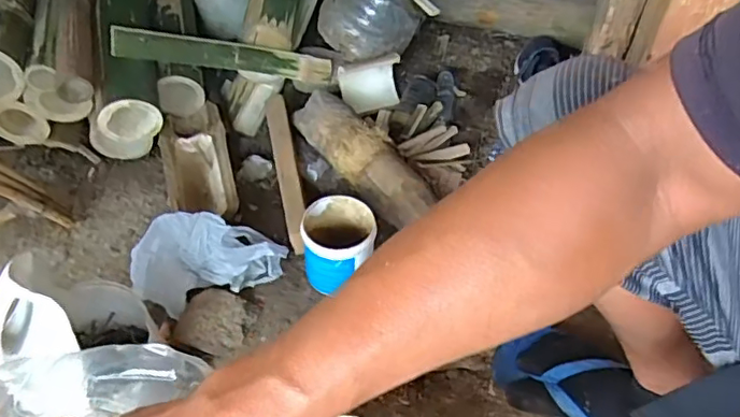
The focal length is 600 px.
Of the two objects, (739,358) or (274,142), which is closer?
(739,358)

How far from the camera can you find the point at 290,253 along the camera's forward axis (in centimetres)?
87.5

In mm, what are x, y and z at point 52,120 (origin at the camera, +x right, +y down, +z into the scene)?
(-527, -145, 994)

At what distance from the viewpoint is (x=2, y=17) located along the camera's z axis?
896mm

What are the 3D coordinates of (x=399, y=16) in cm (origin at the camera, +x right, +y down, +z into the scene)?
(5.2, -33.8, 105.3)

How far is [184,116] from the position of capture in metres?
1.075

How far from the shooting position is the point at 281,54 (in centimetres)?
103.1

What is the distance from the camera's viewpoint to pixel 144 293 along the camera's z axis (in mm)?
809

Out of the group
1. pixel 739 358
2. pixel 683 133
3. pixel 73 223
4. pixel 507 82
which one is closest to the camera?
pixel 683 133

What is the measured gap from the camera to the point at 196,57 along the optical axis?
3.135 ft

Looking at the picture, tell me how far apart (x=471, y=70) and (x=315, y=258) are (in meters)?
0.576

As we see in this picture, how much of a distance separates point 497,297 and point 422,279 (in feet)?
0.113

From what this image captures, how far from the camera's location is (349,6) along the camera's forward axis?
1045 mm

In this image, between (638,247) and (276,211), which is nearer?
(638,247)

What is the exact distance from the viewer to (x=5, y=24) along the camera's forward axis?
88.8 cm

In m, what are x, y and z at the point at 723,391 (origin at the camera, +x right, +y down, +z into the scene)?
(0.242, 0.126, 0.411)

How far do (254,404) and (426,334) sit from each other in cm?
8.2

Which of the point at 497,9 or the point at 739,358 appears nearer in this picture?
the point at 739,358

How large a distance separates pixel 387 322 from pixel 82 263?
764mm

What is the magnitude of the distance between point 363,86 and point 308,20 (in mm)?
220

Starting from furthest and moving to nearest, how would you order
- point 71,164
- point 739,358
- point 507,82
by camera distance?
point 507,82 > point 71,164 > point 739,358

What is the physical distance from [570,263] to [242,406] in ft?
0.520

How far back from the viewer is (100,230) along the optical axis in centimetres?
92.3
